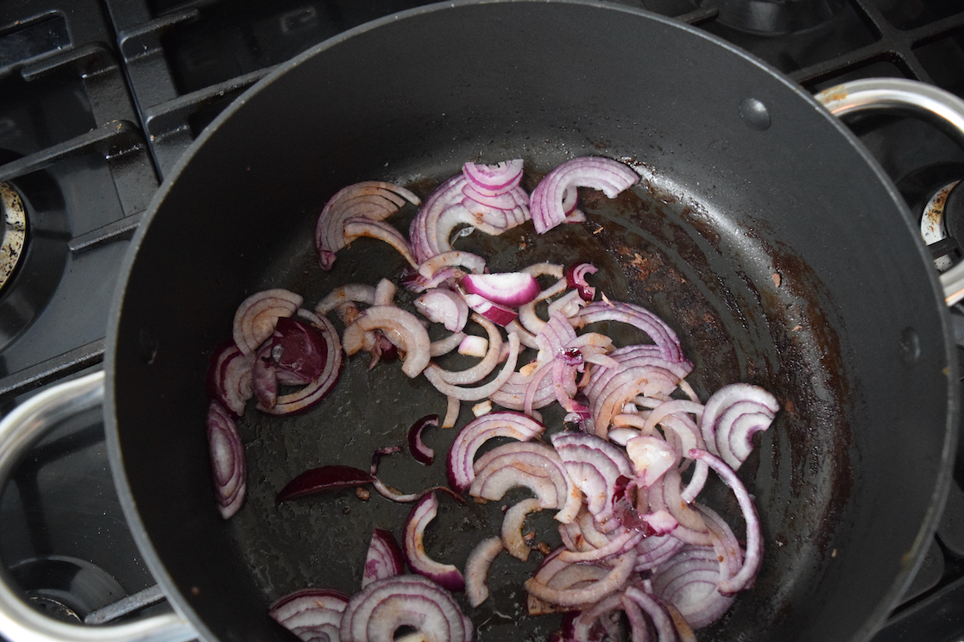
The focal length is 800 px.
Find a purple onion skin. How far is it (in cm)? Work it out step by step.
Location: (324, 481)
Opposite edges: (279, 492), (369, 474)
Apparent size = √((369 - 279)² + (492 - 474)²) = 92 px
Actual size ≈ 3.5 cm
Distance = focal length × actual size / apparent size = 800 × 3.5 / 92 = 30.4 cm
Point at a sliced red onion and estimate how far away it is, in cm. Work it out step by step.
Location: (746, 515)
Opposite edges: (710, 453), (752, 582)
Apparent size = √((752 - 710)² + (582 - 453)²) = 136 px
Actual size ≈ 5.2 cm
Distance = focal length × actual size / apparent size = 800 × 5.2 / 136 = 30.6 cm
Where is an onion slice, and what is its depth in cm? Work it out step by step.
Location: (405, 612)
Opposite edges: (343, 611), (469, 618)
Apparent size = √((469 - 343)² + (618 - 611)²) = 126 px
Actual size ≈ 4.6 cm
Distance = focal length × actual size / apparent size = 800 × 4.6 / 126 = 29.2 cm
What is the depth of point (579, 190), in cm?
35.6
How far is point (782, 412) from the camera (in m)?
0.328
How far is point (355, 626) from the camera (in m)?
0.291
